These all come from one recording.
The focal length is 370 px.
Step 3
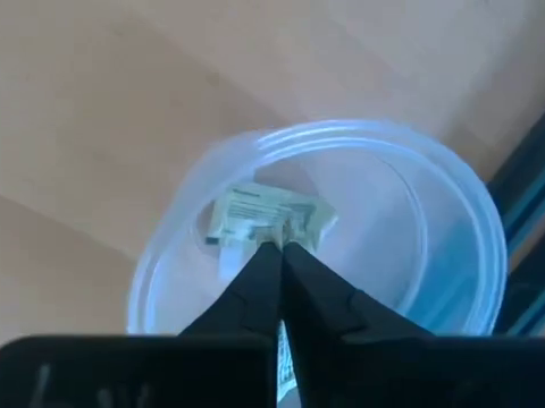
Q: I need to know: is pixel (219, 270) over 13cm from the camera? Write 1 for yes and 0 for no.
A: 1
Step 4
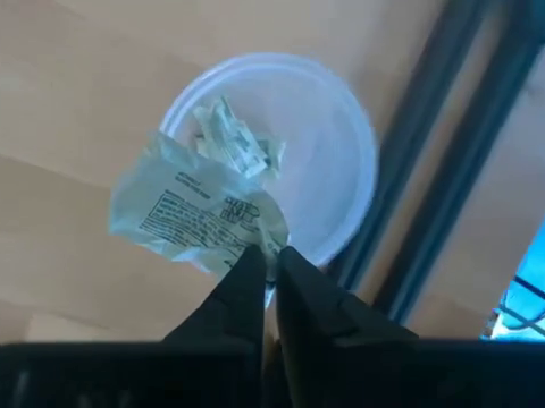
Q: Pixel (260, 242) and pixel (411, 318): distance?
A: It comes to 25.3cm.
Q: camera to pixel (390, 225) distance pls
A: Depth: 28.8cm.
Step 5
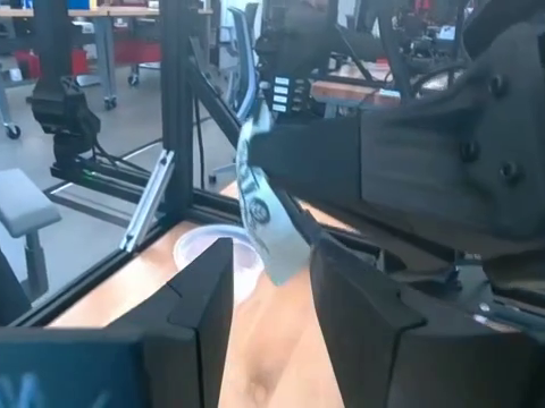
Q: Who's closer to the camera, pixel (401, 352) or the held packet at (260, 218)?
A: Pixel (401, 352), it seems.
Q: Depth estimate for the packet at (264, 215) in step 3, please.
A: Somewhere near 17.2cm.
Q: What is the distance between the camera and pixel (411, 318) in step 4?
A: Looks like 31.2cm.
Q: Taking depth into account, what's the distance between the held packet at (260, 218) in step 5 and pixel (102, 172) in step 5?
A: I'd say 59.5cm.
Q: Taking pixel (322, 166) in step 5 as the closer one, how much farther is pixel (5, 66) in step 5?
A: Roughly 250.3cm.
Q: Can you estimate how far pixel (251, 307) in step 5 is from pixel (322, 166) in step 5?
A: That's roughly 33.1cm.
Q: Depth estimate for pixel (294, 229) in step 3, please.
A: The depth is 17.8cm.
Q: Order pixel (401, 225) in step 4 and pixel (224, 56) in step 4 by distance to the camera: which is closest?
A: Looks like pixel (224, 56) in step 4.
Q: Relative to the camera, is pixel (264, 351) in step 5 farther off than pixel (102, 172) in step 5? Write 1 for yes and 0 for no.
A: 0
